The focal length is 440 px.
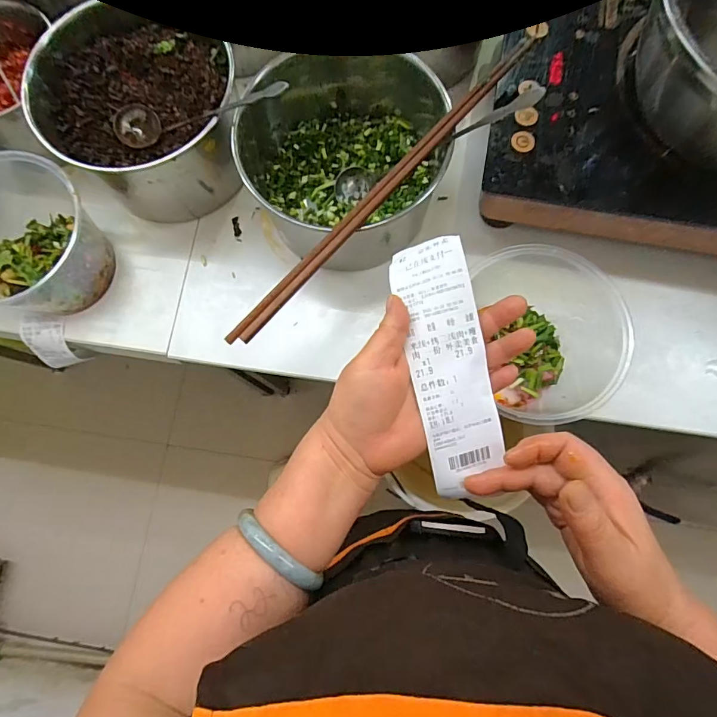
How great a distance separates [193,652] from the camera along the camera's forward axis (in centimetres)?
25.3

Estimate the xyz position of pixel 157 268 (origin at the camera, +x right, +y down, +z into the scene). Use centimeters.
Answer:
(-25.5, -11.4, 56.1)

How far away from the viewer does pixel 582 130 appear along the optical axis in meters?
0.460

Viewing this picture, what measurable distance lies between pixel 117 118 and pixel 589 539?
62.2cm

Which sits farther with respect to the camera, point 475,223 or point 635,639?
point 475,223

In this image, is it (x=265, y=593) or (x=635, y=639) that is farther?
(x=265, y=593)

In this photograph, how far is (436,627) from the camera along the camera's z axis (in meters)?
0.200

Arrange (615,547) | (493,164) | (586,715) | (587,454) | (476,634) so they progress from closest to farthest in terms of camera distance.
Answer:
(586,715) → (476,634) → (615,547) → (587,454) → (493,164)

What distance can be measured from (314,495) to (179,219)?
43.0 centimetres

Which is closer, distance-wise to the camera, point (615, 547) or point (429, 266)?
point (615, 547)

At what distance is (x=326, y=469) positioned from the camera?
294mm

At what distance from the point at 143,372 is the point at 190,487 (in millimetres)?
362

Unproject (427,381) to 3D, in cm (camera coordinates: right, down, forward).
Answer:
(4.8, 1.6, 30.8)

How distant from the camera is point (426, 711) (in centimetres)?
16.5

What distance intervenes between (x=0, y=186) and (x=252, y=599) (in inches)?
26.02

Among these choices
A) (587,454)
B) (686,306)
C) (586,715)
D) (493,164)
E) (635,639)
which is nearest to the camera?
(586,715)

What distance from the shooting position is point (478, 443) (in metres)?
0.318

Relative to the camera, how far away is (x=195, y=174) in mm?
537

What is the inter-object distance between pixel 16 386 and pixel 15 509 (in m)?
0.369

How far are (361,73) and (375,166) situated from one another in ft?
0.346

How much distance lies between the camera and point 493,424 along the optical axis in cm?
31.8

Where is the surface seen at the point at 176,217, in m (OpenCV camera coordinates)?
(-0.230, -0.178, 0.560)

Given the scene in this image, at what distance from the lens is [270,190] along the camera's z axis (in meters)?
0.545
